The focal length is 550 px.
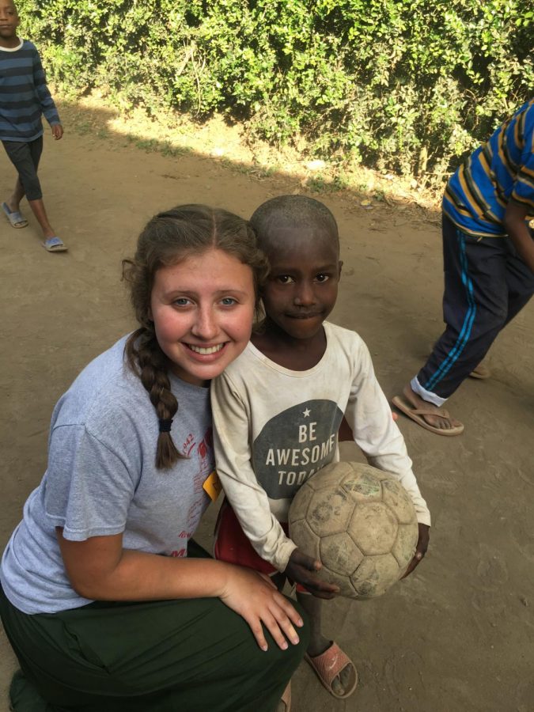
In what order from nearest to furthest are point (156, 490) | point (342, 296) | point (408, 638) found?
point (156, 490) → point (408, 638) → point (342, 296)

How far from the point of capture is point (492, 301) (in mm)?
3123

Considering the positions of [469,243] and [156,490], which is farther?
[469,243]

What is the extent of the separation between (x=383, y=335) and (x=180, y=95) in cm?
561

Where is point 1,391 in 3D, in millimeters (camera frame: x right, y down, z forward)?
(-1659, 220, 3469)

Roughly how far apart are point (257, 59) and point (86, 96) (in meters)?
4.14

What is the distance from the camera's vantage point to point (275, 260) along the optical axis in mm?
1645

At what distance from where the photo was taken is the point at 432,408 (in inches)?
138

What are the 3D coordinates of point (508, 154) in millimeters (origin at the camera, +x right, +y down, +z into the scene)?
(1206, -1007, 2770)

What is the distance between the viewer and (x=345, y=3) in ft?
20.3

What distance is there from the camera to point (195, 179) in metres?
7.02

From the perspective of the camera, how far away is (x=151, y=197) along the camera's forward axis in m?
6.42

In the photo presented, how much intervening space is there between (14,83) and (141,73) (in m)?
4.60

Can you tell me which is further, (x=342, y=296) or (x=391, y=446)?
(x=342, y=296)

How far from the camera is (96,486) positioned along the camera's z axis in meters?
1.41

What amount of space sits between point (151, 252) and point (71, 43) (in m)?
9.72

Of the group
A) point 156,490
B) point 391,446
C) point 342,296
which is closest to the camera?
point 156,490

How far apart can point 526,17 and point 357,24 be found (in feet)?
5.95

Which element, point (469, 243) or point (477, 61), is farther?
point (477, 61)

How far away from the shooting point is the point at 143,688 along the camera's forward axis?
1567mm

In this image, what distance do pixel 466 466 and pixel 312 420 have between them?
1.84 metres

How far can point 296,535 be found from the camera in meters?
1.72

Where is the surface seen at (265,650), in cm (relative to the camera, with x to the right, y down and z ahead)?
(0, 89, 168)
